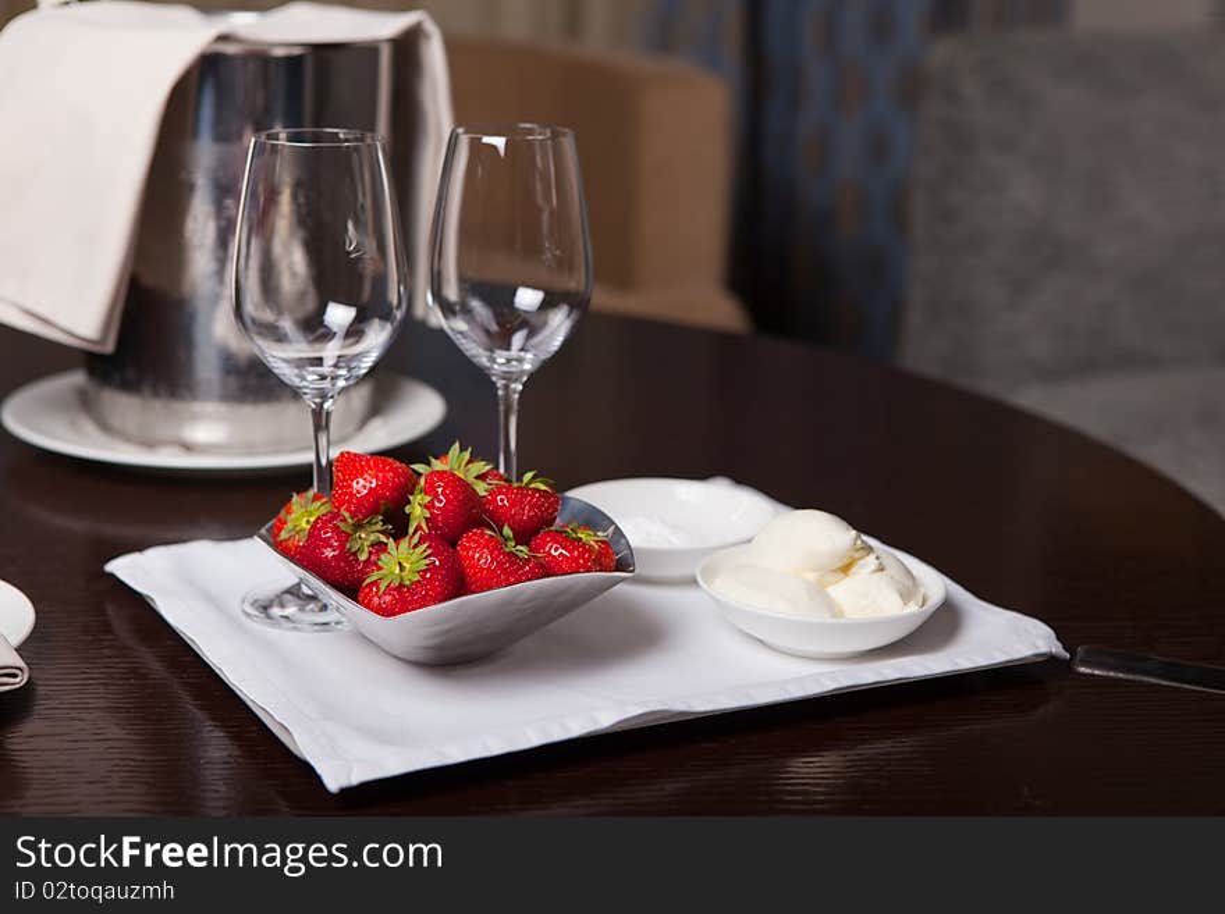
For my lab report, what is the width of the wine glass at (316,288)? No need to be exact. Approximately 7 centimetres
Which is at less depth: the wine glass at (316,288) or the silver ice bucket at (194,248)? The wine glass
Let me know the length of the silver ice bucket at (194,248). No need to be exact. Approximately 22 centimetres
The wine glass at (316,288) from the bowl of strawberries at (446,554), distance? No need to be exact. Approximately 15 centimetres
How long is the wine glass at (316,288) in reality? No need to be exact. Approximately 21 centimetres
